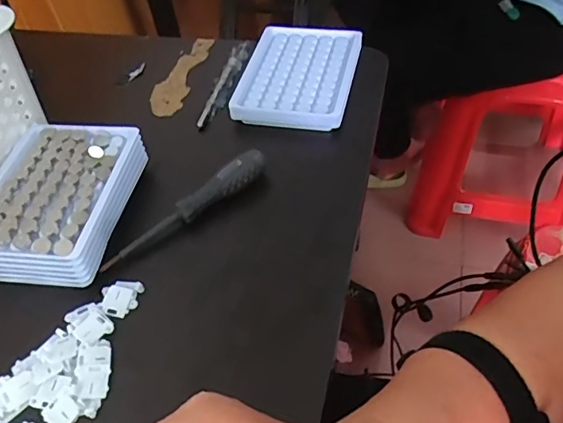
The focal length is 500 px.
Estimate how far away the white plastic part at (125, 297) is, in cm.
33.9
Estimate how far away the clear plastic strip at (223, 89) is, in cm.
49.0
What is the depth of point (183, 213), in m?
0.36
